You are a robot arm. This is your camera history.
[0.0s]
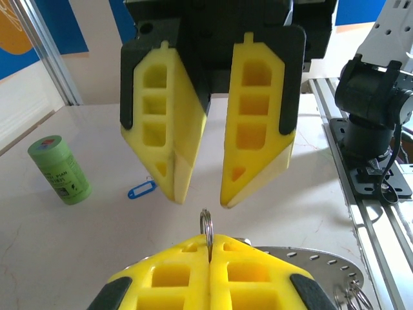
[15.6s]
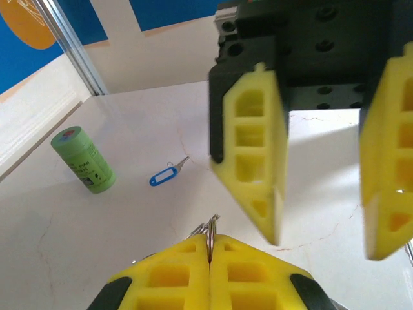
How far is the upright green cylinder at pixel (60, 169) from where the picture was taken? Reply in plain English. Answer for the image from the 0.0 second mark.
The depth of the upright green cylinder at pixel (60, 169) is 37.6 centimetres.
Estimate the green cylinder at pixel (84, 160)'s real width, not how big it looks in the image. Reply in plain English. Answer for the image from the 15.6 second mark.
The width across the green cylinder at pixel (84, 160) works out to 4.9 centimetres.
